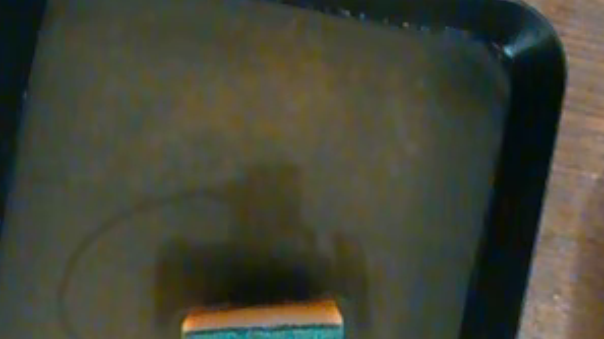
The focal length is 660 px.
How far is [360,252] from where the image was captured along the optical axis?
24.9 centimetres

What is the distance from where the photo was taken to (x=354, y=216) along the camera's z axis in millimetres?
250

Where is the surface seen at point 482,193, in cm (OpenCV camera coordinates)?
(6.9, 0.9, 25.2)

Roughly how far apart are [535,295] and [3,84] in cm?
21.1

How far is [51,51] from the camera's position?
0.245 m

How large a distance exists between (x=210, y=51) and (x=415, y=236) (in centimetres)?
10.4

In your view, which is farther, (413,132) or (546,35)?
(413,132)

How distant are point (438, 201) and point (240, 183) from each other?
7.5 cm

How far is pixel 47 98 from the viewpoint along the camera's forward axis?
0.244 metres

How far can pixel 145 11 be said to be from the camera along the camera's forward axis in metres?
0.247

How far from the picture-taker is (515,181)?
0.773ft

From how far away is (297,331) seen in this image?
196 millimetres

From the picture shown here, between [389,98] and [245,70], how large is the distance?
0.182ft

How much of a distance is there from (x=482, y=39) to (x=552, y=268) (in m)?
0.092

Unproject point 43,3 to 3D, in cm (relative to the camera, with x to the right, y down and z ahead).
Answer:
(-9.5, -6.2, 24.2)

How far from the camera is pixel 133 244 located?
0.245 meters

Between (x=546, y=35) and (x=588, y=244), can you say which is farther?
(x=588, y=244)

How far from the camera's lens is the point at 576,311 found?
25.5cm

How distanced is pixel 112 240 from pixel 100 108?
0.049 metres

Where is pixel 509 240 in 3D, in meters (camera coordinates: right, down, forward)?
(0.073, 0.025, 0.232)
